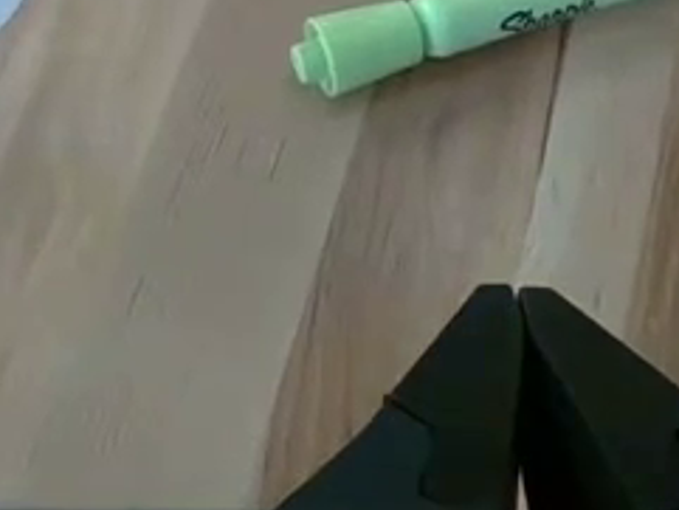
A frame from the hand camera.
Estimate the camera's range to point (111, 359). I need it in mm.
197 millimeters.
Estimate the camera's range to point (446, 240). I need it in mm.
208 millimeters.
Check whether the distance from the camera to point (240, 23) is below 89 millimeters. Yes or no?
No.
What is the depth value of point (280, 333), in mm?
200 millimeters.
